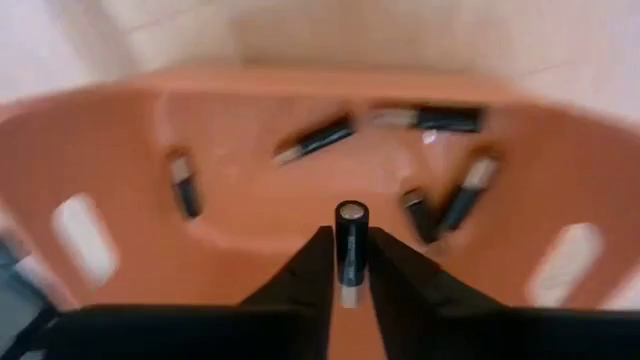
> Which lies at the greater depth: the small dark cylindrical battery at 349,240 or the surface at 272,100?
the surface at 272,100
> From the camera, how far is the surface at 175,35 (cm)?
14.6 cm
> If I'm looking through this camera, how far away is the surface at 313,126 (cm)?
16.7 cm
